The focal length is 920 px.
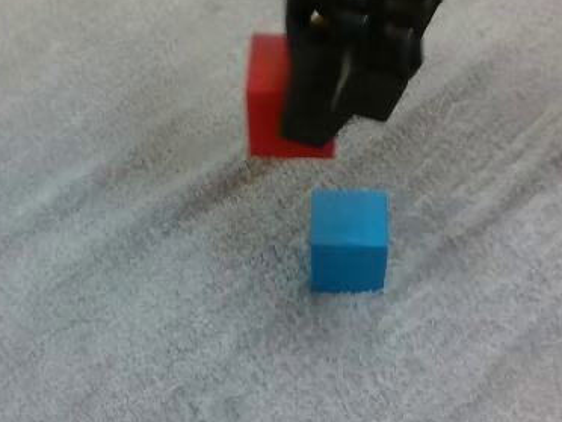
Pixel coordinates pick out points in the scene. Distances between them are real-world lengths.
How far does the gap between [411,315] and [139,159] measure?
18.4 centimetres

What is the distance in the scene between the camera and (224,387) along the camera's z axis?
1.435ft

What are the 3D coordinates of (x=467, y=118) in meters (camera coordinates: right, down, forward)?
(0.110, -0.054, 0.546)

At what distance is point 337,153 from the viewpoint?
20.97 inches

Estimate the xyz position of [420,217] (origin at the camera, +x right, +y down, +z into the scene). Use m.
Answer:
(0.076, 0.003, 0.500)

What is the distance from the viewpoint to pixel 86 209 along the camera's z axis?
1.678 feet

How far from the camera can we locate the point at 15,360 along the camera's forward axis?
1.479 ft

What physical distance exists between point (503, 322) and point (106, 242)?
0.696 ft

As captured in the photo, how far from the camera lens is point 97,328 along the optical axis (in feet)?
1.51

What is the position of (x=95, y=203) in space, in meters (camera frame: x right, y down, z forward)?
(-0.103, -0.004, 0.514)

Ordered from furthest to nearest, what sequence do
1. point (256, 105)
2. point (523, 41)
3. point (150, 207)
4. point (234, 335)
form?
point (523, 41), point (150, 207), point (234, 335), point (256, 105)

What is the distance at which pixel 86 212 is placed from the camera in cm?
51.0

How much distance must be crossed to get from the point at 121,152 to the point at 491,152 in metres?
0.21

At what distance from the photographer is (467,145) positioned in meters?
0.53

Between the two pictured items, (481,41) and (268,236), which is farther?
(481,41)

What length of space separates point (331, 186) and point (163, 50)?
155mm

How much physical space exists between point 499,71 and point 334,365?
23.1 centimetres

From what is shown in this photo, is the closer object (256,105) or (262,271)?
(256,105)

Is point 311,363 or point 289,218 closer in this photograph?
point 311,363

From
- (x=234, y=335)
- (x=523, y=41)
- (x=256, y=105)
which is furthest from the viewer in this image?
(x=523, y=41)

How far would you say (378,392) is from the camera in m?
0.43

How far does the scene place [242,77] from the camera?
57.5 cm

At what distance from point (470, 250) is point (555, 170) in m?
0.08
